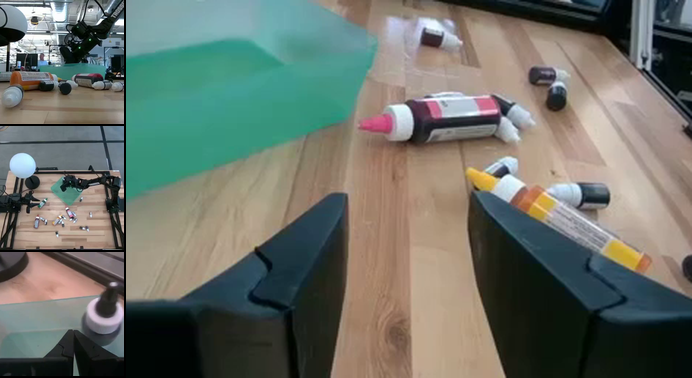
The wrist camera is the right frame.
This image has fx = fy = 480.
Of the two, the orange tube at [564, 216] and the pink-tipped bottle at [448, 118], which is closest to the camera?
the orange tube
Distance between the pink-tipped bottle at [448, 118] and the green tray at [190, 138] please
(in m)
0.192m
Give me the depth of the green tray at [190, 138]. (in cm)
27.7cm
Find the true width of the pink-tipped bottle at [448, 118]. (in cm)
3.3cm
